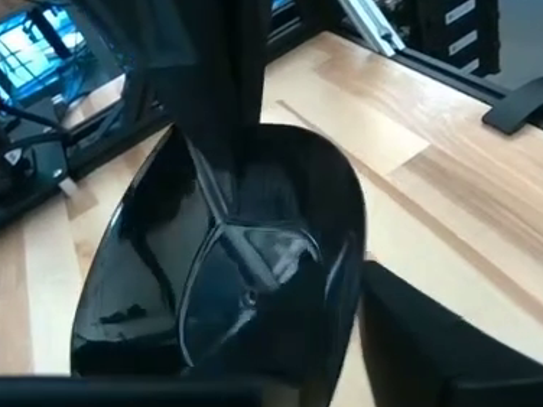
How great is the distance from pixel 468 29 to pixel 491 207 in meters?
0.375

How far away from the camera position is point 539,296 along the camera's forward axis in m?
0.222

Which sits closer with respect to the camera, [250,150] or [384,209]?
[250,150]

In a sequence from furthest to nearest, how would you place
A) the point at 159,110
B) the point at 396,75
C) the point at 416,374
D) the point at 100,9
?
the point at 159,110
the point at 396,75
the point at 100,9
the point at 416,374

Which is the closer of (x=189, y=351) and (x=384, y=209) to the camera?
(x=189, y=351)

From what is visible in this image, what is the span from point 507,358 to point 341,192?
65mm

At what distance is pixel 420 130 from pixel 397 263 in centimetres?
11.8

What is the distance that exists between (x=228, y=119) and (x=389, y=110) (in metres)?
0.263

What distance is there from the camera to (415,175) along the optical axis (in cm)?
31.0

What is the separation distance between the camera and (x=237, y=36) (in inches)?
4.96

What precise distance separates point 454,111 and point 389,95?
6.0 cm

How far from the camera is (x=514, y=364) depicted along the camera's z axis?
5.9 centimetres

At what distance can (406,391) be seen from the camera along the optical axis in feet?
0.235

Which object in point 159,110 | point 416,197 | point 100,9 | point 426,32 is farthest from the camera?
point 426,32

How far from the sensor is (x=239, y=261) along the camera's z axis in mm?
129

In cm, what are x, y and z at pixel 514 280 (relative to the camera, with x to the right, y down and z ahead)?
(12.6, 4.0, 23.3)

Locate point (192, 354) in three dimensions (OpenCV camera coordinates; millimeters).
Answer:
(-21, 41, 127)

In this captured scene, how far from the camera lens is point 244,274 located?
0.415 ft

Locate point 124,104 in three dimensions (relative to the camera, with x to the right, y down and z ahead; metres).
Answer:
(-0.141, -0.096, 0.463)

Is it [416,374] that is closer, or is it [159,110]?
[416,374]

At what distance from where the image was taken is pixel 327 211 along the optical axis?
11.9 centimetres

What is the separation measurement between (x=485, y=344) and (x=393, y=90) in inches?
13.57

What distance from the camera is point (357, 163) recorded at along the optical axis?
0.337 meters
